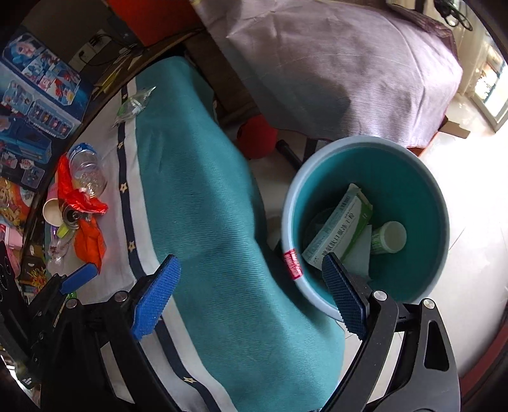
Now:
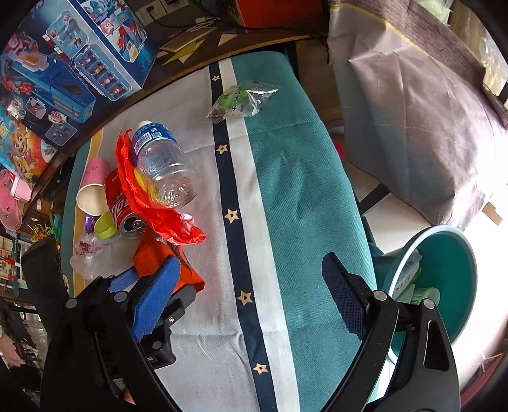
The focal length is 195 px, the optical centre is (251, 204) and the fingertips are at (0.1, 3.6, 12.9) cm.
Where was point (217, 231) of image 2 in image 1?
[117, 203]
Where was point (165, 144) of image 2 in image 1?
[83, 154]
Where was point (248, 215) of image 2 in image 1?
[131, 182]
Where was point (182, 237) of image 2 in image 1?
[86, 207]
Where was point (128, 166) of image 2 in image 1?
[63, 176]
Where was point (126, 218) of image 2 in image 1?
[66, 212]
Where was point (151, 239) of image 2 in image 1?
[80, 221]
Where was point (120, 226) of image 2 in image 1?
[65, 220]
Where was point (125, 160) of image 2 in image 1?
[63, 173]
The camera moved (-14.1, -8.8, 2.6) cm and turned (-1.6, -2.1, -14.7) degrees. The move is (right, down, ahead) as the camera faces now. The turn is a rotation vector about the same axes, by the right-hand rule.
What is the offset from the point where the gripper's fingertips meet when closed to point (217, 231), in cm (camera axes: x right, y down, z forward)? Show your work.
In image 1: (117, 203)
Lens distortion: too large to triangulate
Depth ≈ 21.5 cm
Right of the camera = (x - centre x) * depth / focal length = (217 - 251) * 21.5 / 195 = -3.7 cm
Down from the camera = (y - centre y) * depth / focal length = (231 - 204) * 21.5 / 195 = 3.0 cm
Offset = (right, down, depth) - fingertips = (-3.7, 3.0, 21.5) - (0.1, 3.6, 12.9) = (-3.8, -0.6, 8.6) cm
Between the fingers? no
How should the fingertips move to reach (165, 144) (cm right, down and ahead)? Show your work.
In image 1: (83, 154)
Lens distortion: too large to triangulate
Depth ≈ 20.7 cm
Right of the camera ≈ -10.1 cm
Down from the camera ≈ -7.0 cm
Offset = (right, down, depth) - fingertips = (-10.1, -7.0, 20.7) - (0.1, 3.6, 12.9) = (-10.2, -10.6, 7.8) cm
Between the fingers? no
